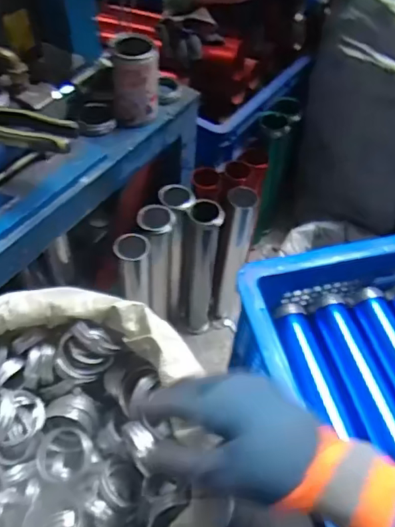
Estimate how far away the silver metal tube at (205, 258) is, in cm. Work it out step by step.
Endpoints: (209, 199), (190, 332)
Actual size ≈ 26.4 cm
Apparent size = √((209 - 190)² + (332 - 199)²) = 134 px
Focal length ≈ 510 px
Distance = focal length × actual size / apparent size = 510 × 26.4 / 134 = 100.5 cm
